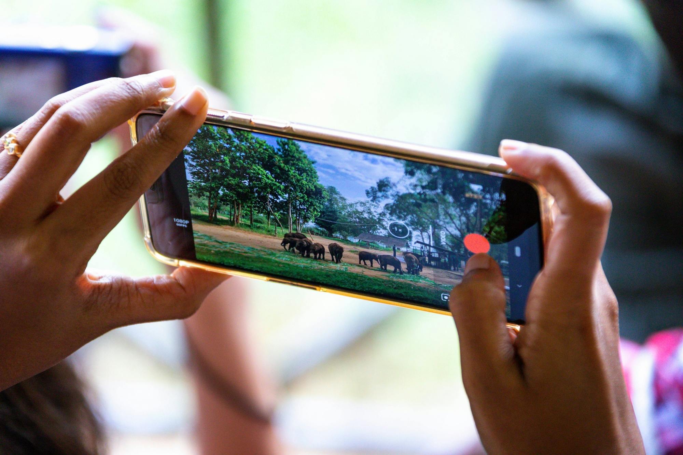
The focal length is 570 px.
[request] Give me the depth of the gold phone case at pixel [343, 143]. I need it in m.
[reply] 0.206 m
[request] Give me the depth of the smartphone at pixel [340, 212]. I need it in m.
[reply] 0.218 m
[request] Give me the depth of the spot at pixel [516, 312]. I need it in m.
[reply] 0.212 m
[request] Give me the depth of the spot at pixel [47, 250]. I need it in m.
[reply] 0.181 m
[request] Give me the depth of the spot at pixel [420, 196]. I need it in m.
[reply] 0.211 m
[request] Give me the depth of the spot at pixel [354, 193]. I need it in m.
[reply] 0.215 m
